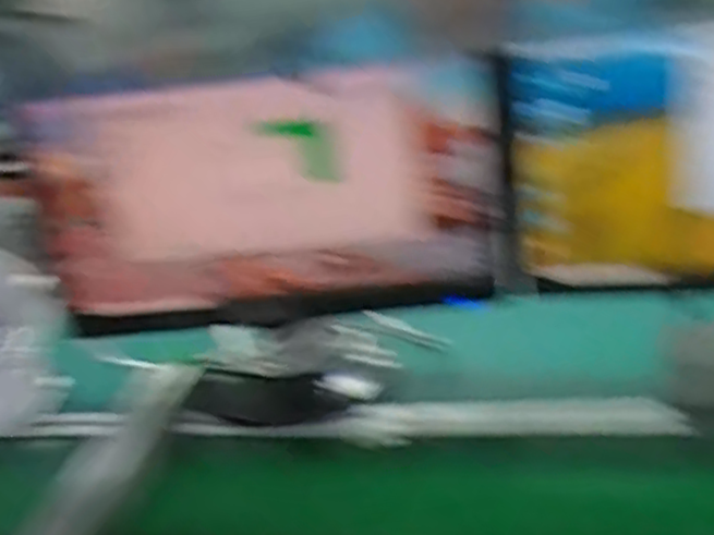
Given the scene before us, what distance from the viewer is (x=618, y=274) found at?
0.763 m

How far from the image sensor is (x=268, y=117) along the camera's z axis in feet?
2.332

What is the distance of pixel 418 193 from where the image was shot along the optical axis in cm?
77.4

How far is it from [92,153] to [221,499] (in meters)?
0.316

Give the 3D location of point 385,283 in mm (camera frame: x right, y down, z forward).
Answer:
(28, 16, 823)

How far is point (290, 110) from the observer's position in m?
0.714

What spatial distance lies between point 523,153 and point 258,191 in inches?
9.49

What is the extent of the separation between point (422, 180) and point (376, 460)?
256 millimetres

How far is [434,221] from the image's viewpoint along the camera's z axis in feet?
2.571

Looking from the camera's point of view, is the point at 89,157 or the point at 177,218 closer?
the point at 89,157

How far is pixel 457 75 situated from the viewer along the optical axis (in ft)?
2.344

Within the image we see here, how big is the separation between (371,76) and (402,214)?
0.136m

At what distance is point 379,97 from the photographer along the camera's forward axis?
726mm

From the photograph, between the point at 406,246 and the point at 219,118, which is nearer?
the point at 219,118

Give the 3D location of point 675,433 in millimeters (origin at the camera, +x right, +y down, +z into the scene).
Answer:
(277, 144, 734)

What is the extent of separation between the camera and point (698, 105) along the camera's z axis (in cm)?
66.5

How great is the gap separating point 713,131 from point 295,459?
44.3cm

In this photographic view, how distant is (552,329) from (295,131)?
31.7 cm

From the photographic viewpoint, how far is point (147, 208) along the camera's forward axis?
0.791 m

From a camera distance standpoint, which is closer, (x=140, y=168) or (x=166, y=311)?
(x=140, y=168)

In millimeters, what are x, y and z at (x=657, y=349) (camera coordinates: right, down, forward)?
(295, 80, 827)
